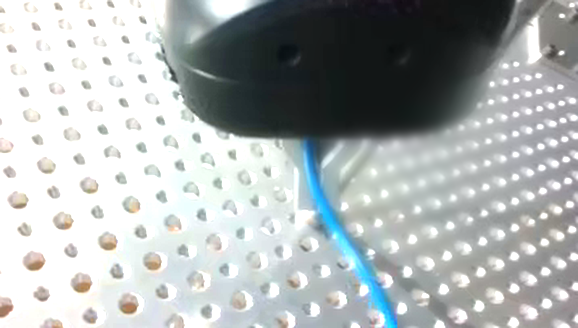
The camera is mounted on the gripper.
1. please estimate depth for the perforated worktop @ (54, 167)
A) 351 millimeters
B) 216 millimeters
B) 216 millimeters
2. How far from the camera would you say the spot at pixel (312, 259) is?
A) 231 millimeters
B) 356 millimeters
A) 231 millimeters
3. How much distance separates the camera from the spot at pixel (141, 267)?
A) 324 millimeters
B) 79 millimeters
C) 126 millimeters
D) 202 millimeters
D) 202 millimeters
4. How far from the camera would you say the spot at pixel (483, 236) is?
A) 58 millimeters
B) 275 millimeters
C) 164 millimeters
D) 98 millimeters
B) 275 millimeters
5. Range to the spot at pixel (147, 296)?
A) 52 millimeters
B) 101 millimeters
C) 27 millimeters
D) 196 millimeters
D) 196 millimeters
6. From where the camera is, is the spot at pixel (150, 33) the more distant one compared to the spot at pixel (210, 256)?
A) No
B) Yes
B) Yes
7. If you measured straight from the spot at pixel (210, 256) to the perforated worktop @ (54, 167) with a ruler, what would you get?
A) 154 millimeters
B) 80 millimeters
B) 80 millimeters
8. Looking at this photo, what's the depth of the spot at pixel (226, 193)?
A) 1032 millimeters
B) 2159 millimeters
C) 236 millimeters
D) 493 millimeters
C) 236 millimeters
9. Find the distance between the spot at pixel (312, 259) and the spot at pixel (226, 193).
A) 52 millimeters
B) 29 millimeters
A) 52 millimeters
